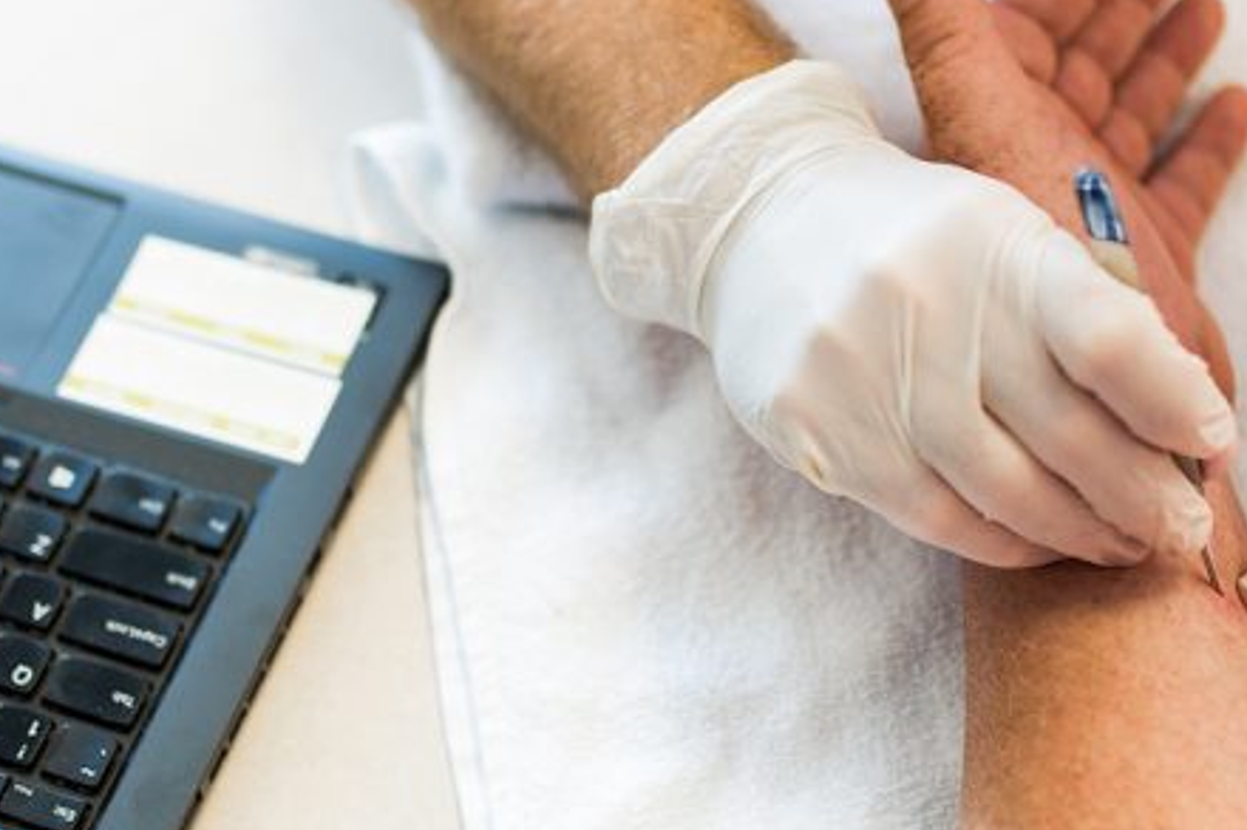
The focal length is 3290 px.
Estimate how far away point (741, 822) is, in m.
0.876
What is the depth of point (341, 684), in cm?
90.1
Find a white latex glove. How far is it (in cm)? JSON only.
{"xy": [908, 330], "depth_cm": 85.6}
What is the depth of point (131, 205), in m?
0.972
